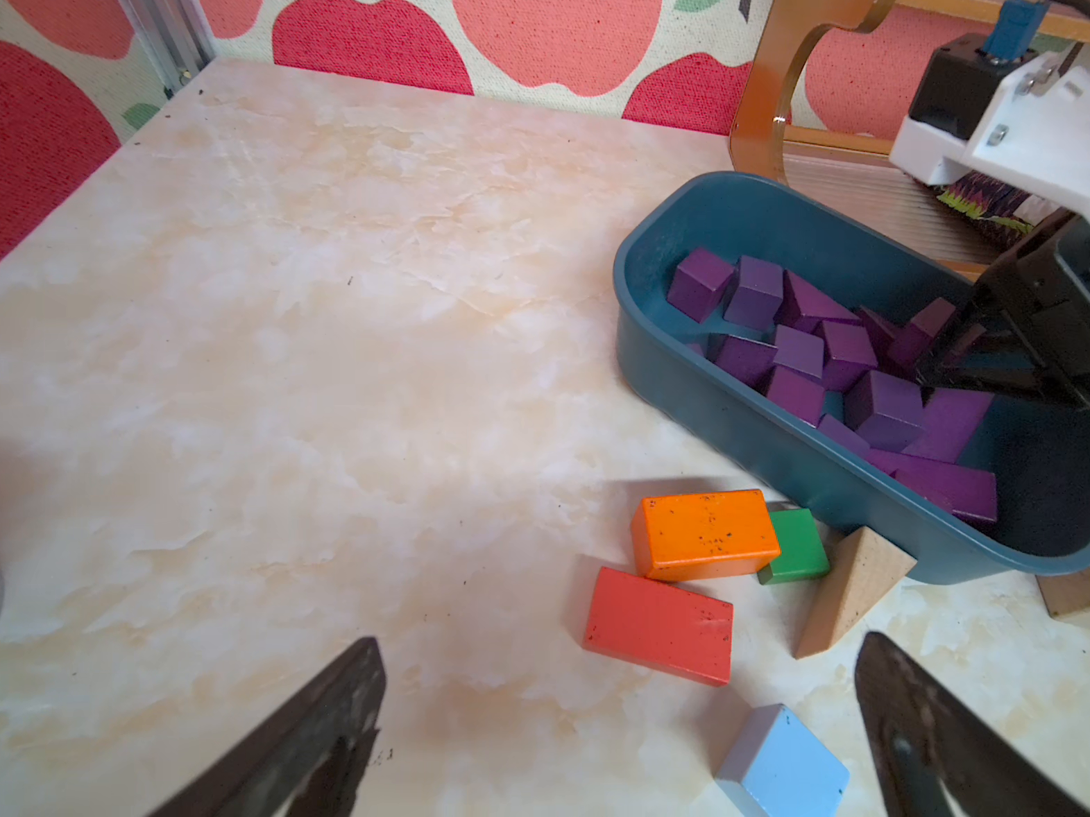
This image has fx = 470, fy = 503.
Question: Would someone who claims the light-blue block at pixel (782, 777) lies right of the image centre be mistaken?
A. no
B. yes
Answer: A

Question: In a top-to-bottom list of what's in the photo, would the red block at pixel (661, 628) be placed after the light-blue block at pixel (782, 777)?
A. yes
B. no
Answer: B

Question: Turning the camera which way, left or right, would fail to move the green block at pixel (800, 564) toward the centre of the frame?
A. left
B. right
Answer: A

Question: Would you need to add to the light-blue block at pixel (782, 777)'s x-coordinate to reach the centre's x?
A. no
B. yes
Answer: A

